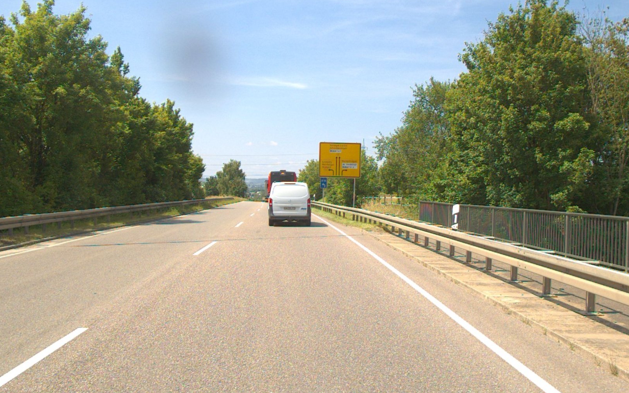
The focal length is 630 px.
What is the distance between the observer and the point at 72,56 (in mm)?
29071

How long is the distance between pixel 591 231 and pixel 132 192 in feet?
124

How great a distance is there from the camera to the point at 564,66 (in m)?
21.8

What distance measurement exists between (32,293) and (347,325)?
506 centimetres

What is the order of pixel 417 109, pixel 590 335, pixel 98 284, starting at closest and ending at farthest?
pixel 590 335 → pixel 98 284 → pixel 417 109

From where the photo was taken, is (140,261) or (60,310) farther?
(140,261)

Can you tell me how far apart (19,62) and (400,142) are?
62.3 feet

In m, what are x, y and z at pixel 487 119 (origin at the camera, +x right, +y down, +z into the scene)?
(6.38, -2.72, 23.31)

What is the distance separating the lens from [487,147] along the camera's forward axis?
23.1m

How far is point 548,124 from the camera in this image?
78.4 feet

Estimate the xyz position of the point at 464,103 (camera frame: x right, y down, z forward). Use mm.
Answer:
(6344, -3761, 26694)

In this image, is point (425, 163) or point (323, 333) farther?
point (425, 163)

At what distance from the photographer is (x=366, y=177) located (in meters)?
64.1

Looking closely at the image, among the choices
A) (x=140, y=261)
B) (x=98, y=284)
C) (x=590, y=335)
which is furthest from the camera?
(x=140, y=261)

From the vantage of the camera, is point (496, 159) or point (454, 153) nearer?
point (496, 159)

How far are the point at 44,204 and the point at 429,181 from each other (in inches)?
743

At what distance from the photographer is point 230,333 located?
6.74 metres

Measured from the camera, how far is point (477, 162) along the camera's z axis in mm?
27051

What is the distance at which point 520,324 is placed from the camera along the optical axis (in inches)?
293

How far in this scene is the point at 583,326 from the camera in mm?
6962

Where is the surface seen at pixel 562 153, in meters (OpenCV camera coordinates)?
(8.21, -1.36, 20.93)

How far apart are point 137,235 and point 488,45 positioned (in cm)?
1564

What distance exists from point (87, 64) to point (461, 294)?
25.8 meters
